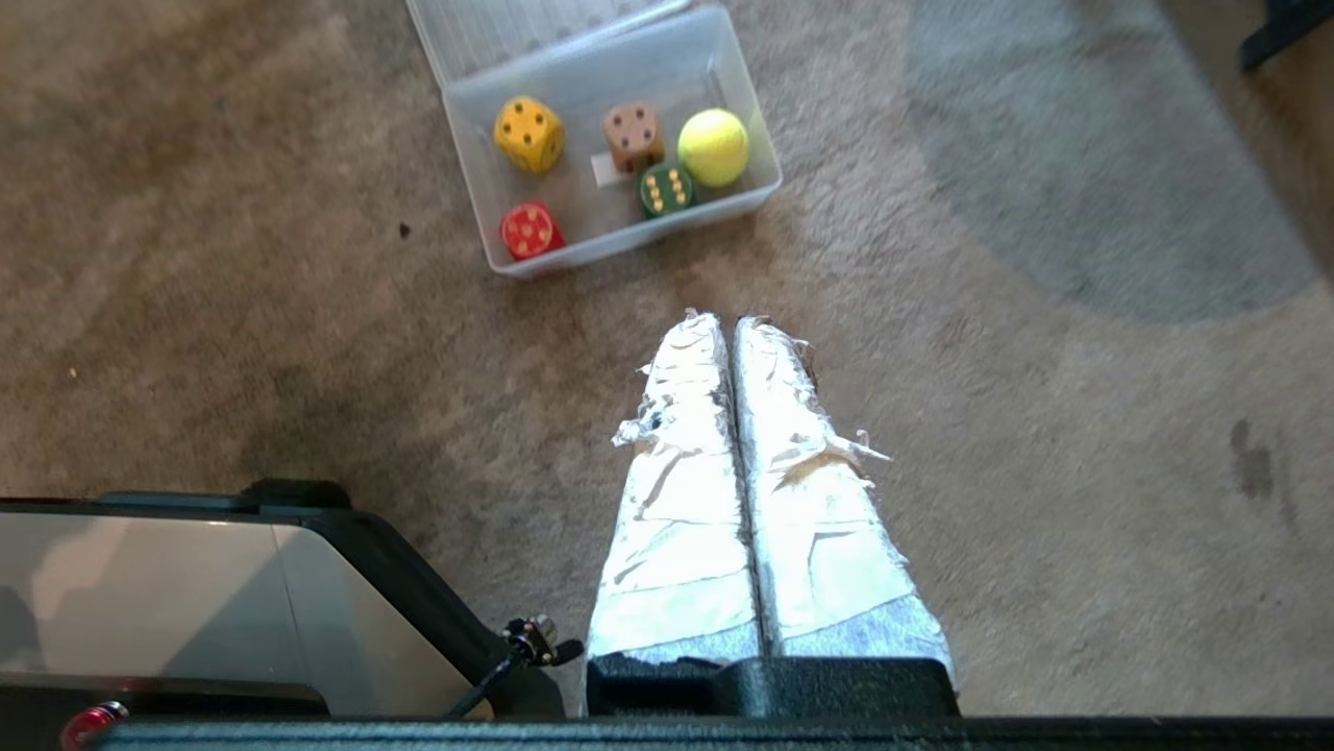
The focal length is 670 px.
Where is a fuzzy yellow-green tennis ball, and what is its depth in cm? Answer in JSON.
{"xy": [711, 149], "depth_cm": 60.9}
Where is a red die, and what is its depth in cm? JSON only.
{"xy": [529, 231], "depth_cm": 60.7}
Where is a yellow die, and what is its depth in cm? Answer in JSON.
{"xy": [529, 131], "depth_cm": 61.5}
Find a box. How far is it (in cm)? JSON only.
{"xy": [595, 53], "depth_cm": 62.8}
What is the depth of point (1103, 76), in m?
0.67
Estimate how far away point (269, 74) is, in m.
0.68
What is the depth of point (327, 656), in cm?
38.6
